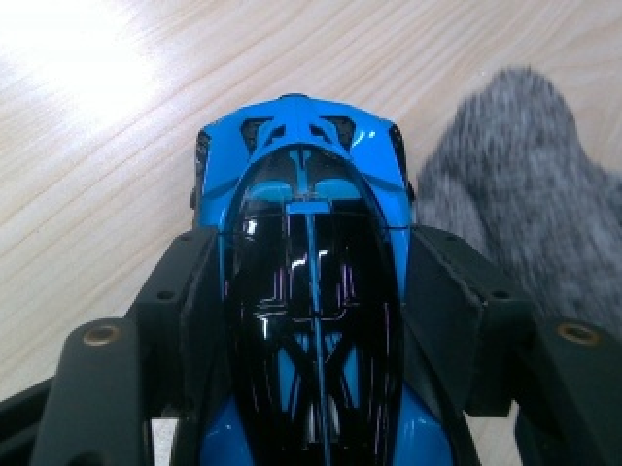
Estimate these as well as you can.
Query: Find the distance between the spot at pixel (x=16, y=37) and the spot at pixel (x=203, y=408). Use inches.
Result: 8.1 in
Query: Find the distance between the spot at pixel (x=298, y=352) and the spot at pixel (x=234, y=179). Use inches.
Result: 2.2 in
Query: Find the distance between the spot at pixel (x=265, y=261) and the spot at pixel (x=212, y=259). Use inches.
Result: 0.4 in
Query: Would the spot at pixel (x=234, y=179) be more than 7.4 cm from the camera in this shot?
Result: yes
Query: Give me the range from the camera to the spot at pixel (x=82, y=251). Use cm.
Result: The depth is 13.8 cm.
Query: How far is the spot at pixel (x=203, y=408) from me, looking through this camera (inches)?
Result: About 3.1 in.
